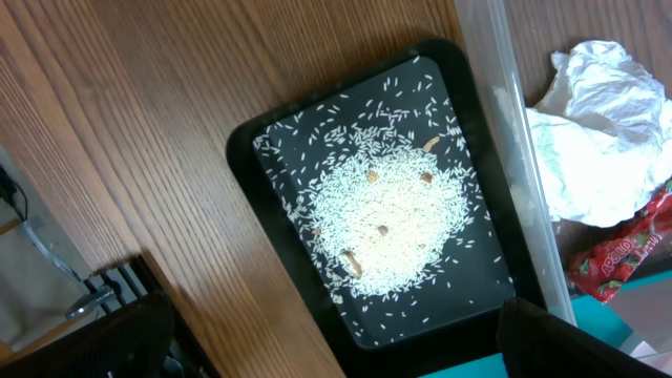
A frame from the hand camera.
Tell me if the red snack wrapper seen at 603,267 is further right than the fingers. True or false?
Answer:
true
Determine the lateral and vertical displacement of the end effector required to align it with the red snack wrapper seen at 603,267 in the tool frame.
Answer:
219 millimeters to the right and 111 millimeters down
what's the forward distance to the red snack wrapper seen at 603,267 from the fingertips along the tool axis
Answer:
152 millimeters
